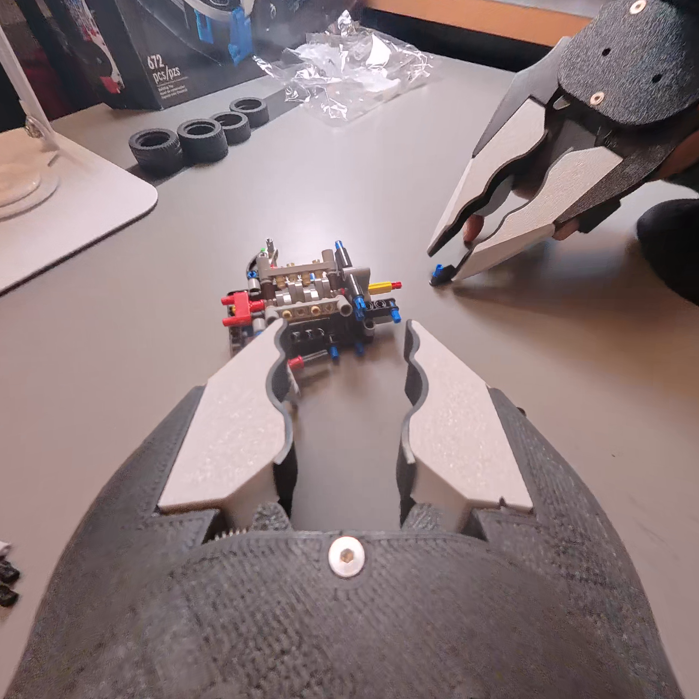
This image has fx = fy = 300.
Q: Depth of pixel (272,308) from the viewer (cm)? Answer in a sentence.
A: The depth of pixel (272,308) is 16.7 centimeters.
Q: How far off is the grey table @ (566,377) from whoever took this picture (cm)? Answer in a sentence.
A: From the lens, the grey table @ (566,377) is about 18.8 centimeters away.
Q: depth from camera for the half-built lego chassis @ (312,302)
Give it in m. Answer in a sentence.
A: The distance from the camera to the half-built lego chassis @ (312,302) is 0.171 meters.
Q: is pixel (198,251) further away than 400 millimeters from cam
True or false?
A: False.
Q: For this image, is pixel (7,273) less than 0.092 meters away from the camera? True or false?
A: False.
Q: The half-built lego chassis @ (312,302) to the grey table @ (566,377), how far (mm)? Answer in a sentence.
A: The real-world distance between the half-built lego chassis @ (312,302) and the grey table @ (566,377) is approximately 163 millimeters.
